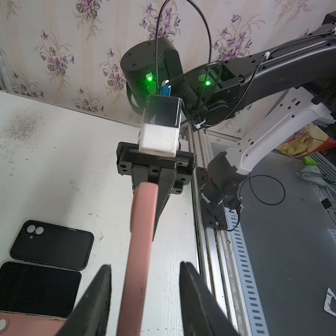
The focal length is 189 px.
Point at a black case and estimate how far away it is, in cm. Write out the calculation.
Location: (51, 244)
Edges: (16, 238), (90, 252)
Apparent size = sqrt((90 - 16)^2 + (252 - 238)^2) = 75 px
Actual size: about 15.4 cm
Distance = focal length * actual size / apparent size = 189 * 15.4 / 75 = 38.8 cm
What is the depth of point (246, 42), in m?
0.578
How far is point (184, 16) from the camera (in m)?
0.547
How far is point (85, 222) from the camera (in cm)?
44.8
